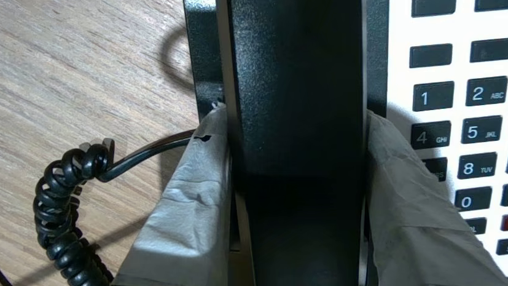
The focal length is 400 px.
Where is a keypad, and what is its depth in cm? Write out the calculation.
Pixel: (484, 124)
Edges: (462, 131), (500, 127)
Span in the image = √((500 - 462)² + (131 - 127)²) = 38 px
Real span ≈ 1.5 cm
Distance = focal length · real span / span in the image = 400 · 1.5 / 38 = 15.8 cm
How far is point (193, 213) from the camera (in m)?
0.099
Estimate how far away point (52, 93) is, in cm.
18.8
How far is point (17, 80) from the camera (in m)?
0.186
